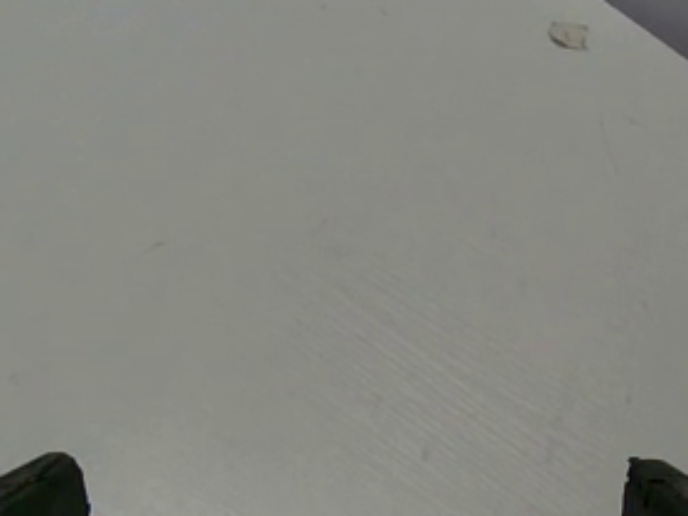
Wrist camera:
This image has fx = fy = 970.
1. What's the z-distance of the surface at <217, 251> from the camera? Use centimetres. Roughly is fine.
45 cm
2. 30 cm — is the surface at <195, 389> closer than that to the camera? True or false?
False
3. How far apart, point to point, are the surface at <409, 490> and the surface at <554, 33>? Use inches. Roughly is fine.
13 in
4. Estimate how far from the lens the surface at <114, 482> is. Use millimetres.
382 mm
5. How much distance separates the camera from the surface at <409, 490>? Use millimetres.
417 mm
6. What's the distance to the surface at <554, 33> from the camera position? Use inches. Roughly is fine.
24 in
